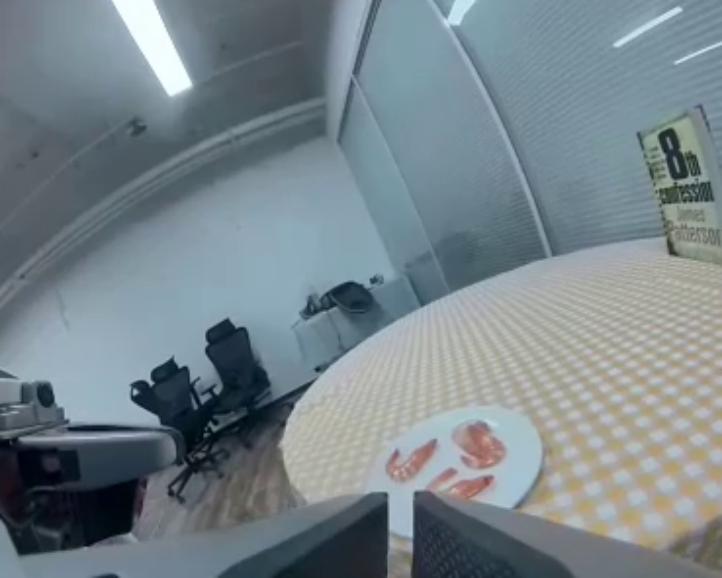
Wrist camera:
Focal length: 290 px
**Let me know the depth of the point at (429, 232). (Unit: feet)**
approx. 7.0 feet

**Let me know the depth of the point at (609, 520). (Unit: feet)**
approx. 0.3 feet

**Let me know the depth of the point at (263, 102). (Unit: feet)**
approx. 10.1 feet

